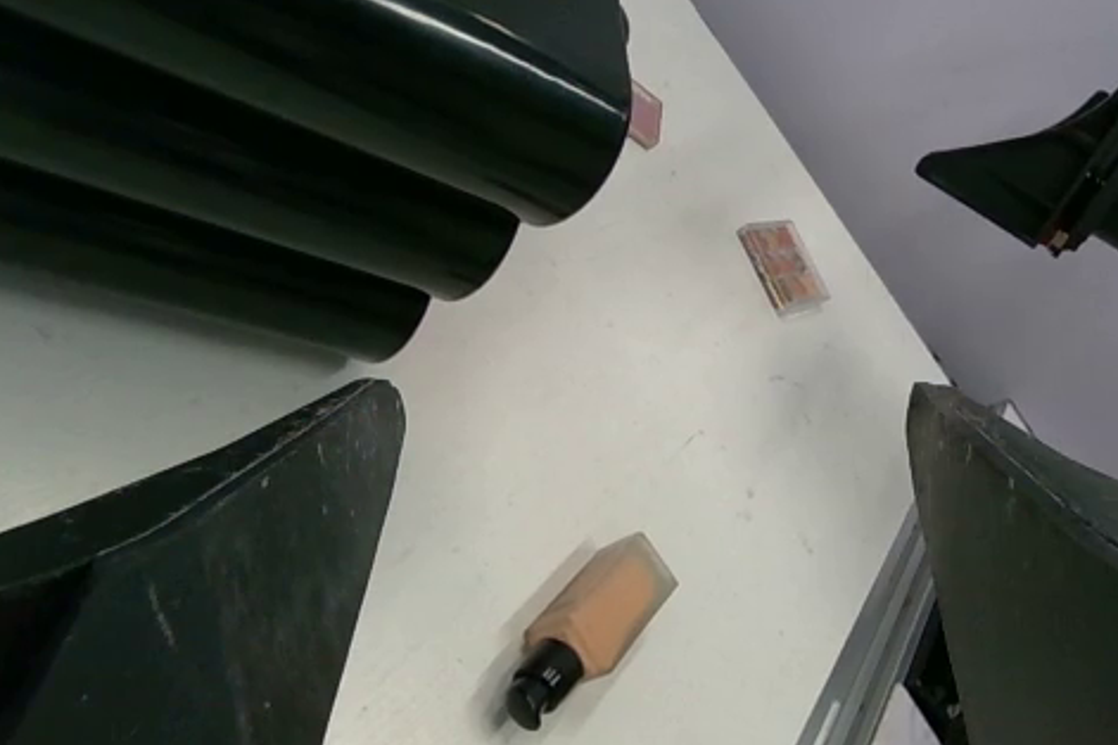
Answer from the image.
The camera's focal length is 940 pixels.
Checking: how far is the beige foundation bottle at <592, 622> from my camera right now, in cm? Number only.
39.2
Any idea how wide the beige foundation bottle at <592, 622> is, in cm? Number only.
3.7
